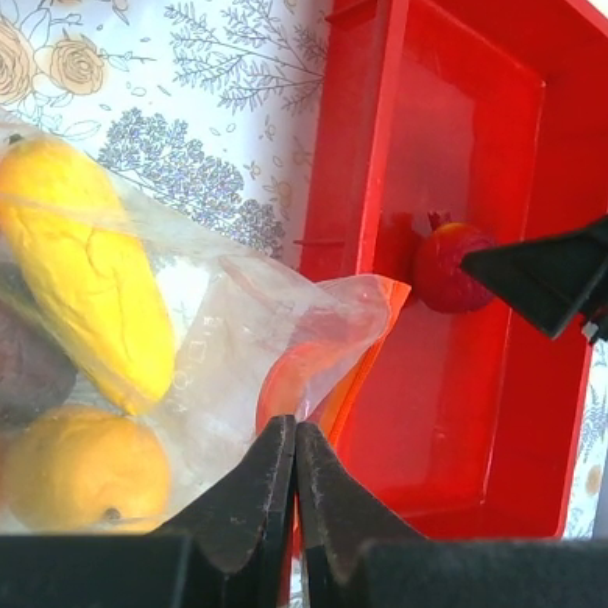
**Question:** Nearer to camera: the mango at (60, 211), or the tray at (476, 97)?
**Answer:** That's the mango.

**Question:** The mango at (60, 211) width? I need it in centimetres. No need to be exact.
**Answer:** I'd estimate 5 centimetres.

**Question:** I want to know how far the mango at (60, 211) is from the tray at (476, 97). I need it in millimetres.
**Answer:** Best guess: 393 millimetres.

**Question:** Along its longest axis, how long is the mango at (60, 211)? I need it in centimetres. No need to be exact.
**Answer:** 12 centimetres.

